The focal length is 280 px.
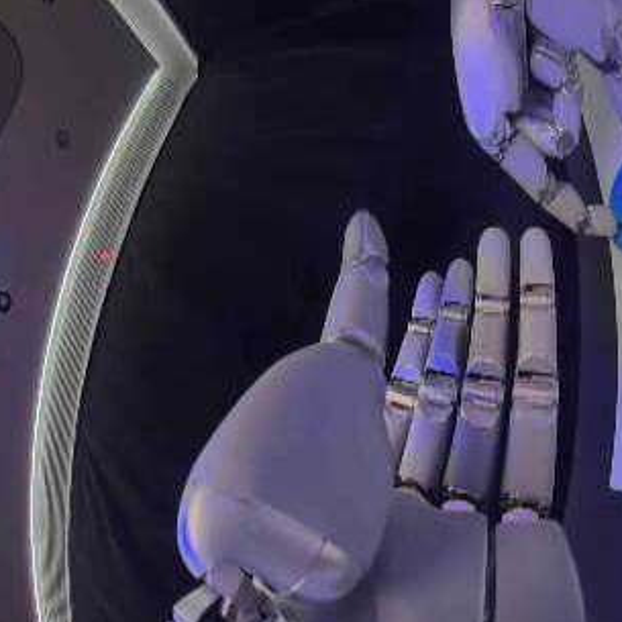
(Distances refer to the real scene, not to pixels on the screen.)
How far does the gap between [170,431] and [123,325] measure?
0.43 metres

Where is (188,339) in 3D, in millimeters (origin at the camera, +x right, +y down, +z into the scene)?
(-369, 66, 793)

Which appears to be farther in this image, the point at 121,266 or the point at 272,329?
the point at 121,266

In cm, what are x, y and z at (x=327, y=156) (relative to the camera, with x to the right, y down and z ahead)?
(4.5, -38.5, 81.0)

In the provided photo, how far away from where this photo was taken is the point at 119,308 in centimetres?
96.8

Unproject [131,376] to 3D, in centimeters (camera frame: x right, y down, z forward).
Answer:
(-62.7, 17.4, 84.5)

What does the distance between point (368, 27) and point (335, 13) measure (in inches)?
7.32

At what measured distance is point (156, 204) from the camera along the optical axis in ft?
3.48

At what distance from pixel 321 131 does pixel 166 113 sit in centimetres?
92.4

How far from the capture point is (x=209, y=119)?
1116mm

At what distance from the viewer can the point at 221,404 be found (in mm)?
697

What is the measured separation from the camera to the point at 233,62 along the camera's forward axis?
1234 mm

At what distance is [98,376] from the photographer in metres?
0.92

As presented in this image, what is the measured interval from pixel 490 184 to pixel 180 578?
1222mm

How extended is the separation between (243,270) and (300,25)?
1047mm

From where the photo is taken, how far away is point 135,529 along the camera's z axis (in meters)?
0.69

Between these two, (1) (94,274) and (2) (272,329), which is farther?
(1) (94,274)

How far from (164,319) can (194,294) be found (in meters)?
0.14

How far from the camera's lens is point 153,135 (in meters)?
1.17

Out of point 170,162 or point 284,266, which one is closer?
point 284,266

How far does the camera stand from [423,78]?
0.78 m
